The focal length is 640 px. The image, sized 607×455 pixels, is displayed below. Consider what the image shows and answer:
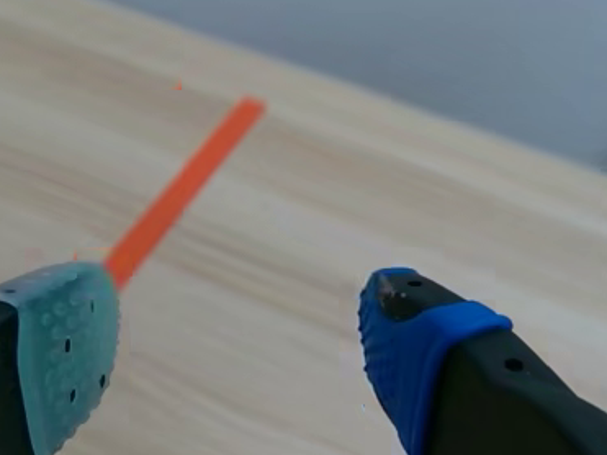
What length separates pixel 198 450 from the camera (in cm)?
29.6

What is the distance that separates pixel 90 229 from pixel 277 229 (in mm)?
113

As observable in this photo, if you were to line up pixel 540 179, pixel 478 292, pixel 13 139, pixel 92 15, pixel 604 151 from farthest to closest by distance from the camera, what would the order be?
pixel 604 151
pixel 92 15
pixel 540 179
pixel 13 139
pixel 478 292

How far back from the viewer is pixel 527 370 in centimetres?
6.9

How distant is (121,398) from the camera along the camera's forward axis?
1.011ft

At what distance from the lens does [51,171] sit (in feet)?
1.344

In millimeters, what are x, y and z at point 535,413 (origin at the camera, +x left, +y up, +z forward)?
(-23, -18, 61)

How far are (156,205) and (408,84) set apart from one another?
873 millimetres

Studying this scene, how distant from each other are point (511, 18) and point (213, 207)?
3.009 ft

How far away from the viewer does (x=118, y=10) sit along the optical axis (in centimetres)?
55.7

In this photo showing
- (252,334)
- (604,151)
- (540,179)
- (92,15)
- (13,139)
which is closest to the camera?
(252,334)

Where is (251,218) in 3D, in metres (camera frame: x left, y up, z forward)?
(0.033, 0.005, 0.408)

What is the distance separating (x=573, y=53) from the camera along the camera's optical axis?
4.108 feet

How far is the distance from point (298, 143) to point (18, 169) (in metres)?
0.189

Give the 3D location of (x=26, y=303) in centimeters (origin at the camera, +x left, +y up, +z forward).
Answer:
(3.5, -1.0, 8.0)

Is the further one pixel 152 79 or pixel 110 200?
pixel 152 79

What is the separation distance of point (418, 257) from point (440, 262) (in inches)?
0.59

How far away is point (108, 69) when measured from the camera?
0.495 m

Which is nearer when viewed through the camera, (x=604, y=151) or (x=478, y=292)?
(x=478, y=292)

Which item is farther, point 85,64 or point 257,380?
point 85,64

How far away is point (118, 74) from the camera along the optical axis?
0.492 metres

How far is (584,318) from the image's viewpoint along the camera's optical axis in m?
0.394
